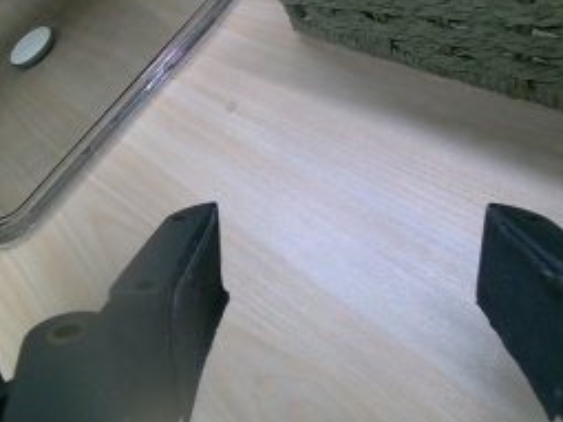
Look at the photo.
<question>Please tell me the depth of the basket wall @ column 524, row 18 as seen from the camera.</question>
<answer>5.1 in</answer>
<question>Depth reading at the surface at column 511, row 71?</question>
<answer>5.9 in</answer>
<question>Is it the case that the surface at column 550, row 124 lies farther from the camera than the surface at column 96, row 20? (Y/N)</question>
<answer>N</answer>
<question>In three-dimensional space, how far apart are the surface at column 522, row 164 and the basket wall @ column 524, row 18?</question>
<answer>1.7 in</answer>
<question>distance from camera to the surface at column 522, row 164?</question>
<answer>5.8 in</answer>
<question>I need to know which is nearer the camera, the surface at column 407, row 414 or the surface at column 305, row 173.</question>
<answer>the surface at column 407, row 414</answer>
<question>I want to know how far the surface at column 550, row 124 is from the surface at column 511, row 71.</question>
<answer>0.8 in</answer>
